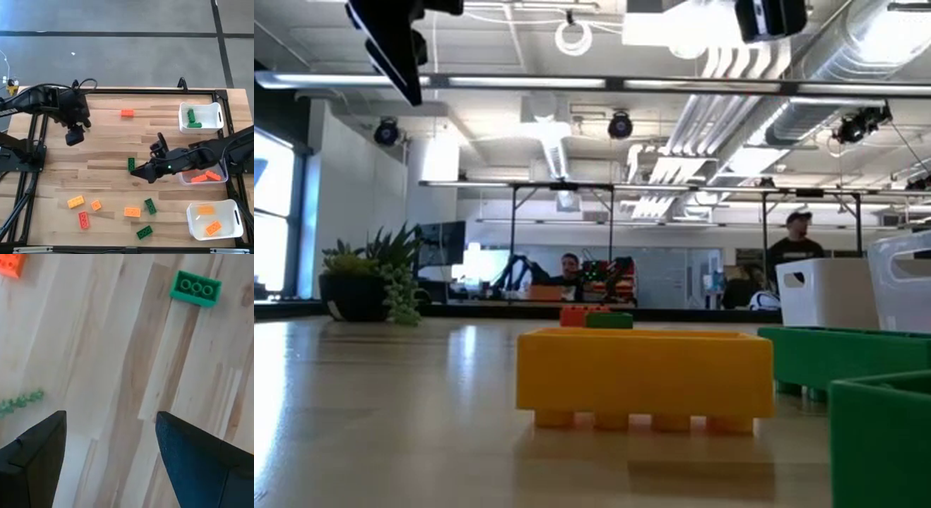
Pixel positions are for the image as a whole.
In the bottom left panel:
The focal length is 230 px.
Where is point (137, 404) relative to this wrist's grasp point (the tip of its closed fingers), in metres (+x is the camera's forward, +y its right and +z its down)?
(0.234, 0.021, 0.015)

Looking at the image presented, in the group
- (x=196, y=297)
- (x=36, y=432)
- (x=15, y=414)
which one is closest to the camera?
(x=36, y=432)

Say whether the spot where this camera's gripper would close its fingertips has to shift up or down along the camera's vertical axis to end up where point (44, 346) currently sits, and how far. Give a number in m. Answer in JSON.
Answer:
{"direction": "up", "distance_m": 0.071}

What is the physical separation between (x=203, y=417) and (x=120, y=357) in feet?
0.50

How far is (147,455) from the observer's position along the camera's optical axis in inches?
13.57

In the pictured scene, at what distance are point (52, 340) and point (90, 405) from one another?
0.368 ft

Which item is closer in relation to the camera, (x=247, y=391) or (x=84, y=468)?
(x=84, y=468)

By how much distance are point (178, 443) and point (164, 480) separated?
0.29 meters

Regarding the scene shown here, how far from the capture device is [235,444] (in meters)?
0.36

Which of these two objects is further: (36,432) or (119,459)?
(119,459)

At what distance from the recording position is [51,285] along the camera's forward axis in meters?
0.33

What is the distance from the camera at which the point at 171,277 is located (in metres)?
0.35

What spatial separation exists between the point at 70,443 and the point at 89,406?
0.06 meters

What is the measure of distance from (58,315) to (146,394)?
174 mm

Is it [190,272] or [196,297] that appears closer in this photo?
[196,297]

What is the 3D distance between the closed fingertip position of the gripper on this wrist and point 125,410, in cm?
23.2

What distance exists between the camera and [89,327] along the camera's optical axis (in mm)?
335

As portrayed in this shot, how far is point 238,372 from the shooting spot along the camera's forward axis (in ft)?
1.20

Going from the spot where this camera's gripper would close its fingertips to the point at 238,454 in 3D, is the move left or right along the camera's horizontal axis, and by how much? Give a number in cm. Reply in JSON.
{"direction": "right", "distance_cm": 3.9}

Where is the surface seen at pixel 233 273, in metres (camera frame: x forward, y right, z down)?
(0.369, 0.158, -0.161)

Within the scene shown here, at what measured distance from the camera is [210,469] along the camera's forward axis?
73mm

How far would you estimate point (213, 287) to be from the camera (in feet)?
1.13

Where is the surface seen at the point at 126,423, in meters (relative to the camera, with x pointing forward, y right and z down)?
(0.340, -0.003, 0.062)

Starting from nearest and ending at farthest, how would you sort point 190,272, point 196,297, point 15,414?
point 15,414, point 196,297, point 190,272

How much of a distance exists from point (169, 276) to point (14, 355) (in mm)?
259

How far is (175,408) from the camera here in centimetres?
35.2

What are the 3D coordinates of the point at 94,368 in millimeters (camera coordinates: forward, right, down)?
(335, -48, -18)
